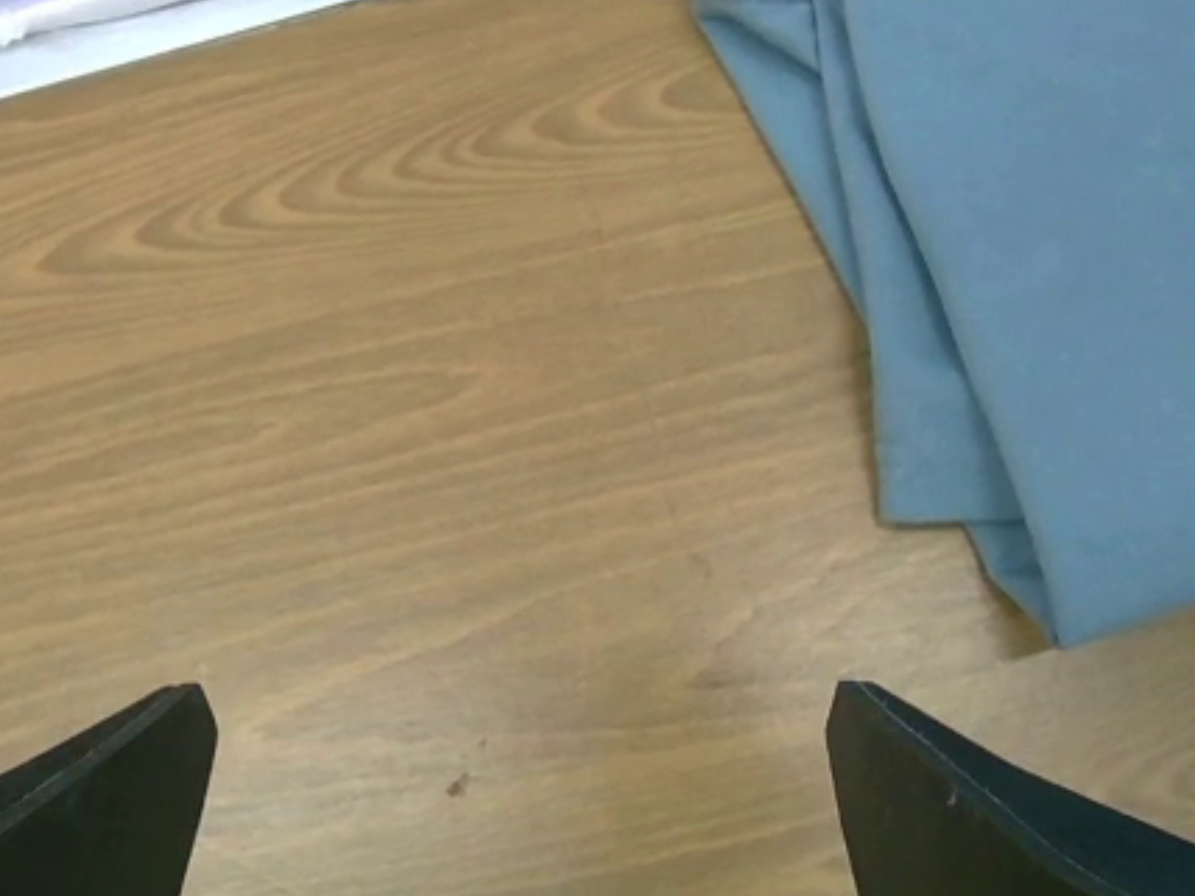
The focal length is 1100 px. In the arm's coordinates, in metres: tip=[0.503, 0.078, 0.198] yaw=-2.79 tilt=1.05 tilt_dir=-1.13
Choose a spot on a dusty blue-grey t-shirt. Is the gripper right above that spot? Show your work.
Dusty blue-grey t-shirt: at (1165, 199)
Going straight down, the gripper lands at: (628, 738)
Offset right in the picture ≈ 0.150 m
Offset up in the picture ≈ 0.138 m
Picture right, in the arm's axes = (cos(yaw), sin(yaw)) = (cos(-2.79), sin(-2.79)) = (-0.939, -0.344)
Picture up, in the arm's axes = (-sin(yaw), cos(yaw)) = (0.344, -0.939)
Move = offset right × picture right + offset up × picture up = 0.150 × (-0.939, -0.344) + 0.138 × (0.344, -0.939) = (-0.093, -0.181) m
Target = tip + move = (0.503, 0.078) + (-0.093, -0.181) = (0.410, -0.103) m
Distance to move = √((-0.093)² + (-0.181)²) = 0.203 m
Lined up (within 0.02 m)? 0.203 ≥ 0.02, so no
